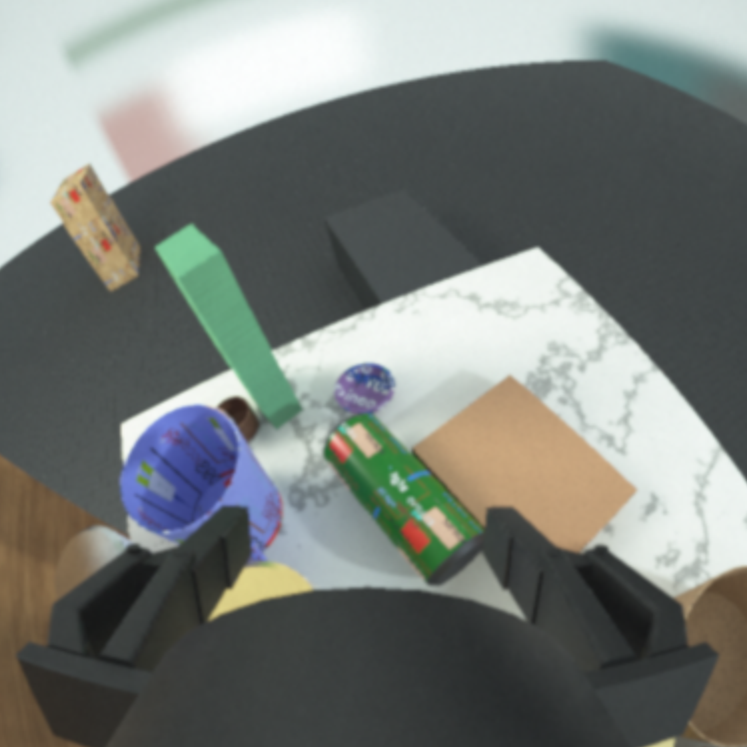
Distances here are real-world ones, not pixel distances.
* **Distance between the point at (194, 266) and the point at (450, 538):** 0.23 meters
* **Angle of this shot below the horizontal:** 51 degrees
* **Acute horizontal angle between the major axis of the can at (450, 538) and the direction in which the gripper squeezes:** 54 degrees
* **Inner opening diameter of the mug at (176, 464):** 0.10 meters
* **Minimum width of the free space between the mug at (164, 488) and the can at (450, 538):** 0.05 meters
